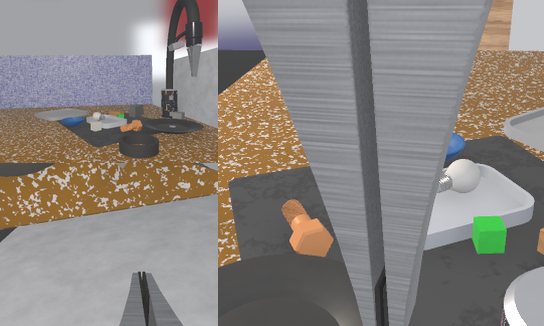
In the depth comparison of the spot at pixel (x=204, y=208) and the spot at pixel (x=174, y=297), the closer one is the spot at pixel (x=174, y=297).
In the depth comparison of the spot at pixel (x=59, y=262) and the spot at pixel (x=3, y=243), the closer one is the spot at pixel (x=59, y=262).
In the depth comparison of the spot at pixel (x=216, y=270) and the spot at pixel (x=195, y=245), the closer one is the spot at pixel (x=216, y=270).
The real-world distance between the spot at pixel (x=3, y=243) and the spot at pixel (x=59, y=262) is approximately 27.2 centimeters.
The camera's distance to the spot at pixel (x=24, y=215) comes out to 28.8 centimeters.
As the crow flies, the spot at pixel (x=216, y=270) to the spot at pixel (x=204, y=208) is 34.5 centimeters.
Between the spot at pixel (x=174, y=297) and the spot at pixel (x=195, y=245), the distance is 17.7 centimeters.
